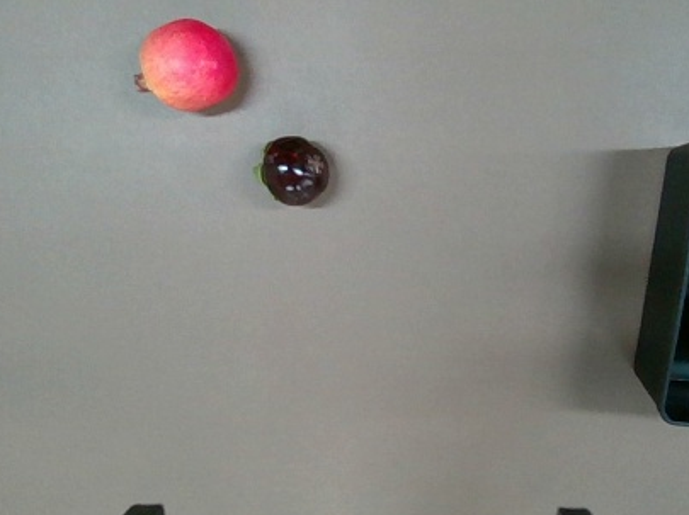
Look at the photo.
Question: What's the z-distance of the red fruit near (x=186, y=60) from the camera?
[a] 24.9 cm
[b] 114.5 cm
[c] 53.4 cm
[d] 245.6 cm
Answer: c

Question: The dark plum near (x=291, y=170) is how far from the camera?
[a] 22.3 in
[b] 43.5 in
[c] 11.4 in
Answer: a

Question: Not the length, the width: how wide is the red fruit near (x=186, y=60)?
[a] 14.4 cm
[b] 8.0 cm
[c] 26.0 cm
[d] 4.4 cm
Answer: b

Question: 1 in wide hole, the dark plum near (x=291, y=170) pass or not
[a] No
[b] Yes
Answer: a

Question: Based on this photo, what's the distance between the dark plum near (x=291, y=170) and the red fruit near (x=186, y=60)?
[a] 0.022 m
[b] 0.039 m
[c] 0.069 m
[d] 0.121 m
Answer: d

